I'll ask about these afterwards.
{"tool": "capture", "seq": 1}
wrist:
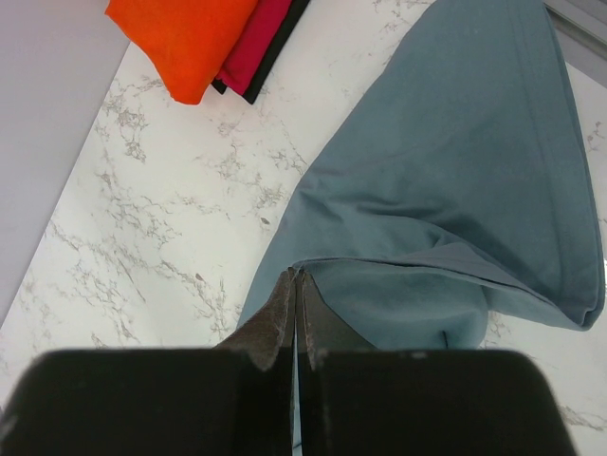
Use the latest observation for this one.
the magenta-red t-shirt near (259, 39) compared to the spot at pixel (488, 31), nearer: the spot at pixel (488, 31)
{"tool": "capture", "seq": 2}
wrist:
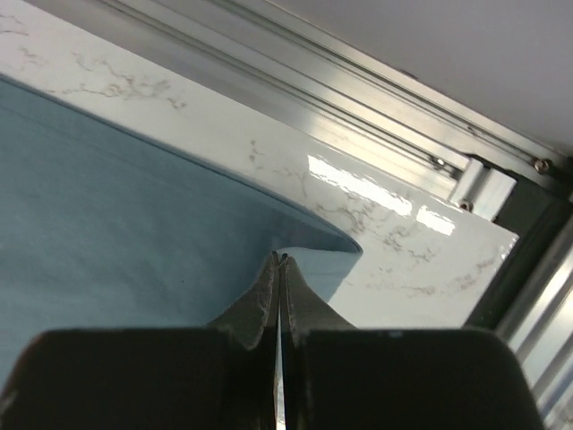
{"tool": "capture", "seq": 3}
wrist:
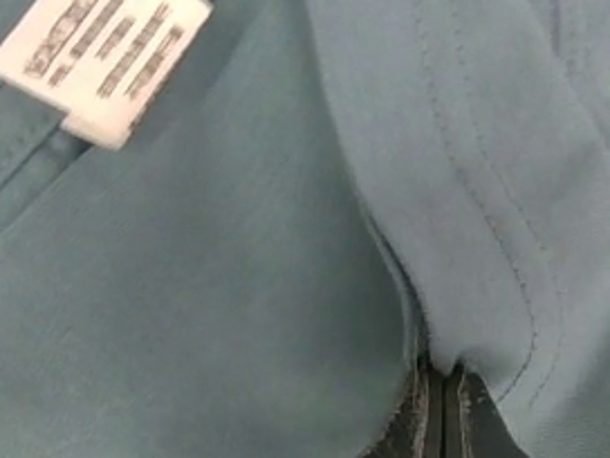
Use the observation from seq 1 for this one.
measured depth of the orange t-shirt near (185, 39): 380 mm
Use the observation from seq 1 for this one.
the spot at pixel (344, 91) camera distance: 357 mm
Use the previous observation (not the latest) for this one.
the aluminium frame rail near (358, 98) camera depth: 254 mm
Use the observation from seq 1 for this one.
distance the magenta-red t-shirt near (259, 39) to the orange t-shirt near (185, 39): 78 mm
